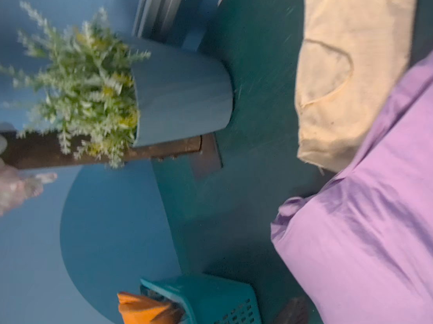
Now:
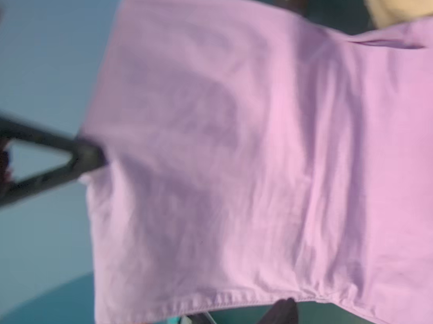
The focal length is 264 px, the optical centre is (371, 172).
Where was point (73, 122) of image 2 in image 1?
out of view
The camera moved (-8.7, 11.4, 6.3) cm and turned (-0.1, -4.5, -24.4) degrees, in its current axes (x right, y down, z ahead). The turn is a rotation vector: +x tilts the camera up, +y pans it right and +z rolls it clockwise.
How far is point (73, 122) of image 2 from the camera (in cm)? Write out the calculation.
Match in image 1: out of view, so can't triangulate
Depth: about 56.5 cm
